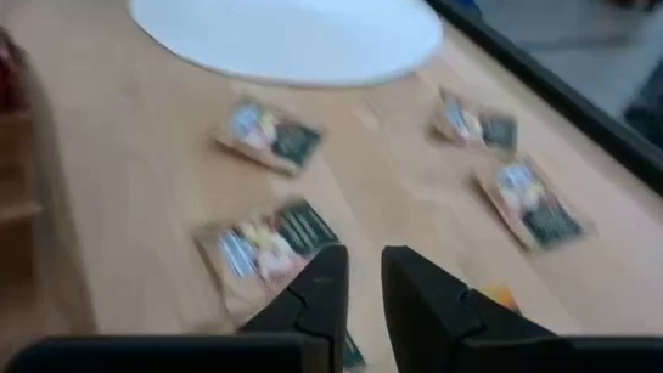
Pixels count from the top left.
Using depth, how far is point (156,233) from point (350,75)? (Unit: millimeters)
The segment joining point (156,233) and point (350,75) has a length of 238 mm.
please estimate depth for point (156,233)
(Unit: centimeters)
The distance from the camera to point (156,233) is 23.5 cm.
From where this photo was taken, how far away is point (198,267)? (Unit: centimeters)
In camera coordinates, point (198,267) has a depth of 22.3 cm.
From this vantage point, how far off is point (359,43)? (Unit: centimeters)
Relative to the camera, point (359,43) sits at a depth of 43.3 cm.
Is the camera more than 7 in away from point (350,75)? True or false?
True.
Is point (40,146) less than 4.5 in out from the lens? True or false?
False.
